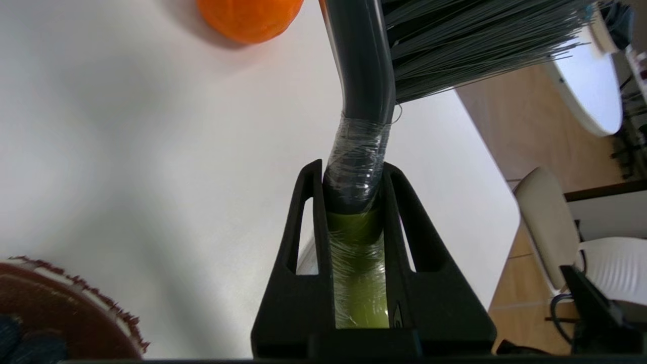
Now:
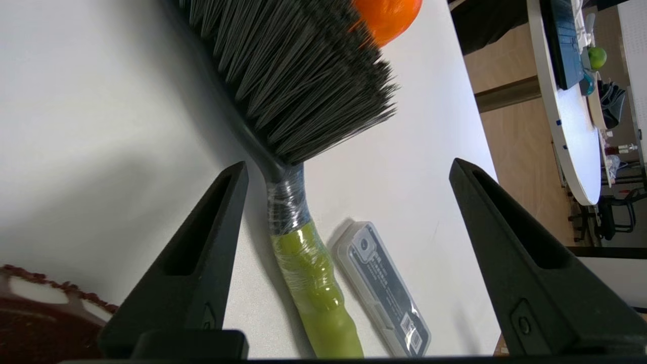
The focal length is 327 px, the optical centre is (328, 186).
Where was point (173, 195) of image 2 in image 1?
[115, 191]
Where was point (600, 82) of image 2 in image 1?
[601, 2]
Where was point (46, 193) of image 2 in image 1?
[1, 205]
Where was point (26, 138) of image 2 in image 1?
out of view
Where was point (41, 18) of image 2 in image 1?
out of view
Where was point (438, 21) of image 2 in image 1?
out of view
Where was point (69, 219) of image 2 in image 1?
[25, 222]
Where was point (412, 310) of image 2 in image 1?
hidden
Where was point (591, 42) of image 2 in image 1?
out of view
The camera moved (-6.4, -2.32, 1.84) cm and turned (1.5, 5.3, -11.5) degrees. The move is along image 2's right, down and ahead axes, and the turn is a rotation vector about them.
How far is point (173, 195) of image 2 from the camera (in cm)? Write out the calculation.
Same point in image 1: (115, 191)
Lens distortion: small
Corrected for the turn = (115, 191) rotated by (-1.5, -5.3, 11.5) degrees = (72, 152)
Shift in x = 72 - 173 = -101 px
Pixels from centre = 72 - 328 = -256 px
Depth = (focal length * move right - pixels from centre * move ahead) / shift = (327 * (-6.4) - (-256) * 1.84) / (-101) = (-2092.8 - (-471.04)) / (-101) = -1621.76 / (-101) = 16.1 cm
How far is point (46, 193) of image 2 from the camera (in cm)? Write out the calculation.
Same point in image 1: (1, 205)
Lens distortion: small
Corrected for the turn = (1, 205) rotated by (-1.5, -5.3, 11.5) degrees = (-63, 140)
Shift in x = -63 - 46 = -109 px
Pixels from centre = -63 - 328 = -391 px
Depth = (focal length * move right - pixels from centre * move ahead) / shift = (327 * (-6.4) - (-391) * 1.84) / (-109) = (-2092.8 - (-719.44)) / (-109) = -1373.36 / (-109) = 12.6 cm
